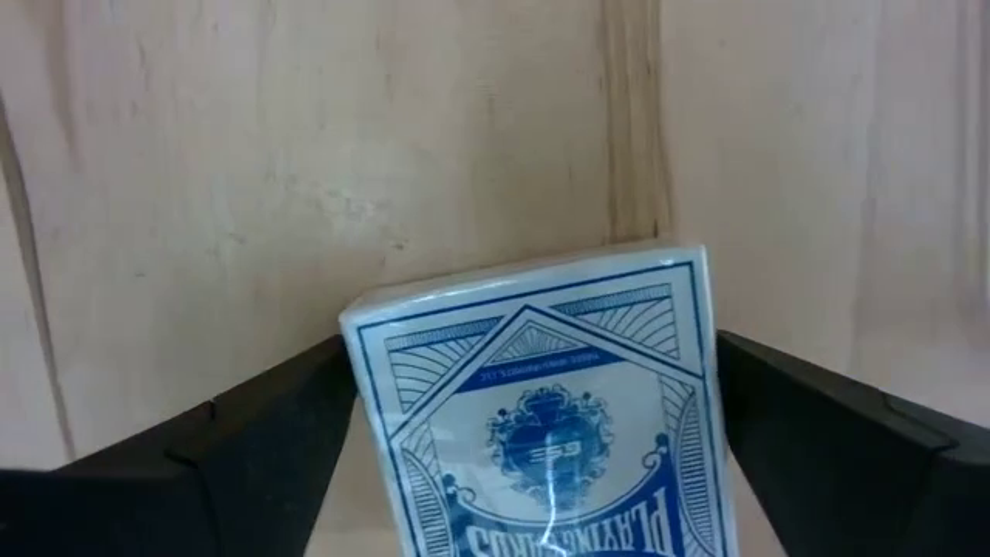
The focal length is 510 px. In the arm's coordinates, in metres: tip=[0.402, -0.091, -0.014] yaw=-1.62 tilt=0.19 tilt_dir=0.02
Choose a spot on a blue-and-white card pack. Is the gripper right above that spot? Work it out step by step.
Blue-and-white card pack: pixel (534, 365)
Where the gripper would land: (541, 361)
Error right in the image ≈ -0.002 m
Error up in the image ≈ 0.008 m
Image right, in the arm's axes = (cos(yaw), sin(yaw)) = (cos(-1.62), sin(-1.62)) = (-0.049, -0.999)
Image up, in the arm's axes = (-sin(yaw), cos(yaw)) = (0.999, -0.049)
Move = error right × image right + error up × image up = -0.002 × (-0.049, -0.999) + 0.008 × (0.999, -0.049) = (0.008, 0.002) m
Goal = tip + move = (0.402, -0.091) + (0.008, 0.002) = (0.410, -0.089) m
Distance to move = √(0.008² + 0.002²) = 0.008 m
Lined up (within 0.02 m)? 0.008 < 0.02, so yes
